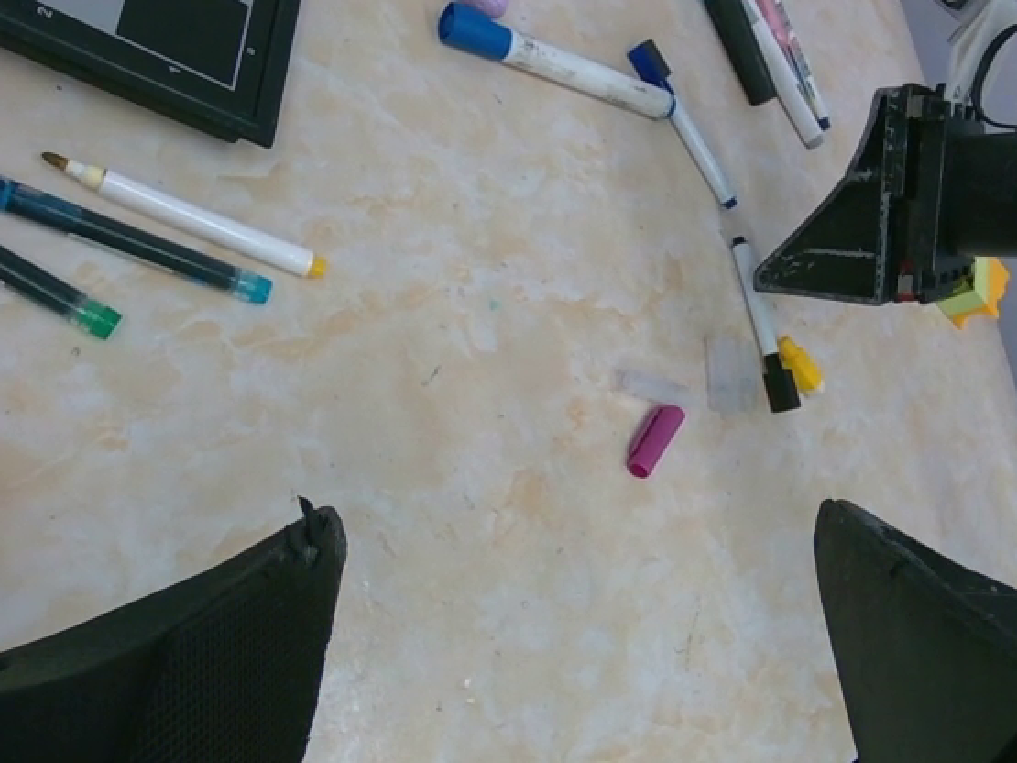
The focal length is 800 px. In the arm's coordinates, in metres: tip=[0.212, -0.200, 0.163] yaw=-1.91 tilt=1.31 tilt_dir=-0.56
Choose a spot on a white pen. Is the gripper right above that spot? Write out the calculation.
White pen: pixel (196, 221)
Where the gripper would land: (290, 603)
Offset right in the image ≈ -0.053 m
Offset up in the image ≈ 0.117 m
Image right, in the arm's axes = (cos(yaw), sin(yaw)) = (cos(-1.91), sin(-1.91)) = (-0.333, -0.943)
Image up, in the arm's axes = (-sin(yaw), cos(yaw)) = (0.943, -0.333)
Move = offset right × image right + offset up × image up = -0.053 × (-0.333, -0.943) + 0.117 × (0.943, -0.333) = (0.128, 0.011) m
New position = tip + move = (0.212, -0.200) + (0.128, 0.011) = (0.340, -0.189) m
Length of the move = √(0.128² + 0.011²) = 0.128 m
Lined up (within 0.02 m)? 0.128 ≥ 0.02, so no
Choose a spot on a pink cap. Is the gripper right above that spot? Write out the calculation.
Pink cap: pixel (660, 426)
Where the gripper would land: (290, 603)
Offset right in the image ≈ 0.159 m
Offset up in the image ≈ 0.096 m
Image right, in the arm's axes = (cos(yaw), sin(yaw)) = (cos(-1.91), sin(-1.91)) = (-0.333, -0.943)
Image up, in the arm's axes = (-sin(yaw), cos(yaw)) = (0.943, -0.333)
Move = offset right × image right + offset up × image up = 0.159 × (-0.333, -0.943) + 0.096 × (0.943, -0.333) = (0.038, -0.182) m
New position = tip + move = (0.212, -0.200) + (0.038, -0.182) = (0.250, -0.382) m
Length of the move = √(0.038² + (-0.182)²) = 0.186 m
Lined up (within 0.02 m)? 0.186 ≥ 0.02, so no
